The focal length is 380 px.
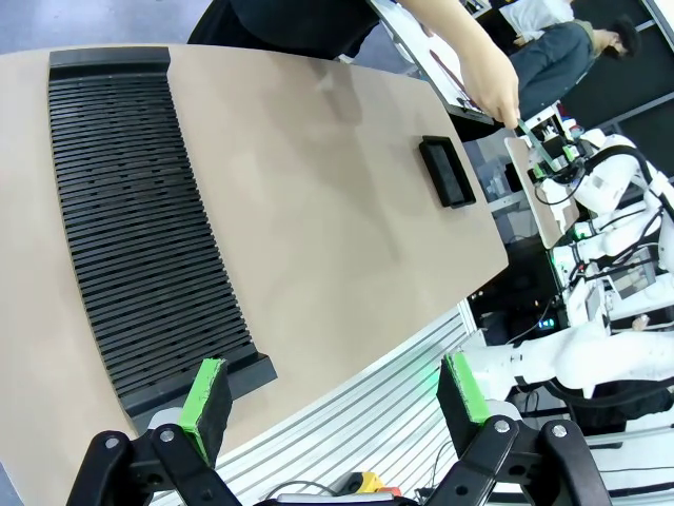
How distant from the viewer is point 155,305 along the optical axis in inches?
15.29

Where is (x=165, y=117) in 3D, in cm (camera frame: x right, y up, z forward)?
(-23.0, 19.0, 45.6)

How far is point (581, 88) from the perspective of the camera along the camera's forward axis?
331.3 centimetres

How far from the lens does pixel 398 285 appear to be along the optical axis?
69.2 cm

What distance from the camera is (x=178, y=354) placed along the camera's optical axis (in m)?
0.388

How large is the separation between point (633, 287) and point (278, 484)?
111.80 inches

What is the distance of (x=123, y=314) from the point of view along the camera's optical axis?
1.193 feet

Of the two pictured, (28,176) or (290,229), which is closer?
(28,176)

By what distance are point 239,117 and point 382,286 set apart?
371 millimetres

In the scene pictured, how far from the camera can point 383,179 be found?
2.464 ft

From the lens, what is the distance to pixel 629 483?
1618 mm

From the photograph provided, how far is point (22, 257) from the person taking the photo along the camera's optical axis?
0.309m

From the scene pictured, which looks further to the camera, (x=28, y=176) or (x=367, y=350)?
(x=367, y=350)

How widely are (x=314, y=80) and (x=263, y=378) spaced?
1.872 feet

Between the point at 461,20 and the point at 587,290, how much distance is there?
215.6cm

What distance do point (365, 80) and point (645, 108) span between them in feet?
13.019

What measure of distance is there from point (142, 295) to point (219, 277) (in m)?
0.100

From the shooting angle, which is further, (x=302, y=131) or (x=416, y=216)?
(x=416, y=216)

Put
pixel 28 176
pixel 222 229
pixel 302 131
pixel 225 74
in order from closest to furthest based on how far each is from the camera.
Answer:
pixel 28 176 < pixel 222 229 < pixel 225 74 < pixel 302 131

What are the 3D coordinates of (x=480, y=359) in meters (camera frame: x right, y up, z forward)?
(0.383, -0.270, 0.945)

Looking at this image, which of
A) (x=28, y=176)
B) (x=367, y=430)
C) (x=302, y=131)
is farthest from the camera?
(x=367, y=430)

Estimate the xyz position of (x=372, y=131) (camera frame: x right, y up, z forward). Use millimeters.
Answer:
(75, 268, 774)

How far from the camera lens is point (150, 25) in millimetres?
1378
